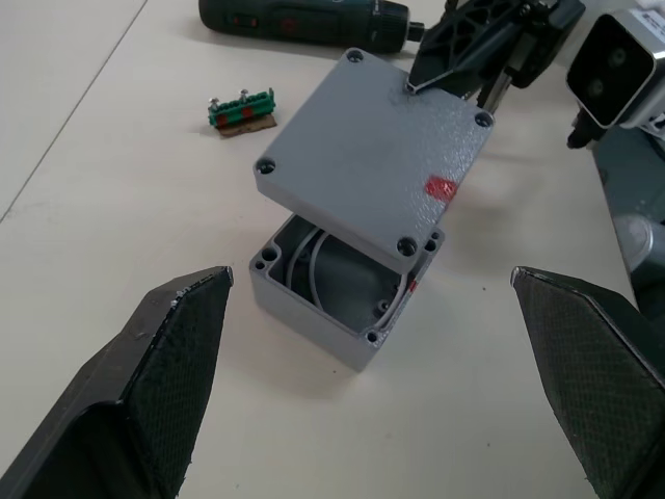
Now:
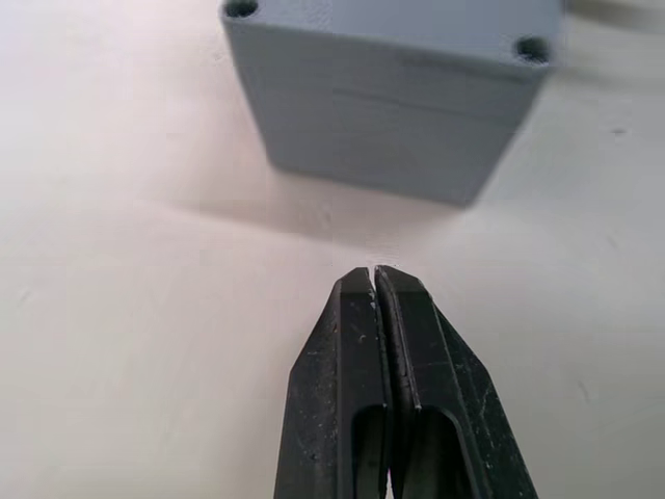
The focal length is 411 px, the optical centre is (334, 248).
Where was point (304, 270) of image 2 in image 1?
[335, 414]
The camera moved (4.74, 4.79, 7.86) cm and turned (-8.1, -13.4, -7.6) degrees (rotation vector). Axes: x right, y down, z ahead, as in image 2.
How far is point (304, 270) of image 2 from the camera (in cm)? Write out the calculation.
Same point in image 1: (335, 414)
Lens distortion: small
Without the rotation = (335, 414) rotated by (8.1, 13.4, 7.6) degrees = (413, 357)
Disparity in x = 413 - 304 = 109 px
Pixels from centre = 413 - 334 = 79 px
Depth = (focal length × move right - pixels from centre × move ahead) / disparity = (411 × 4.74 - 79 × 7.86) / 109 = (1948.14 - 620.94) / 109 = 1327.2 / 109 = 12.2 cm
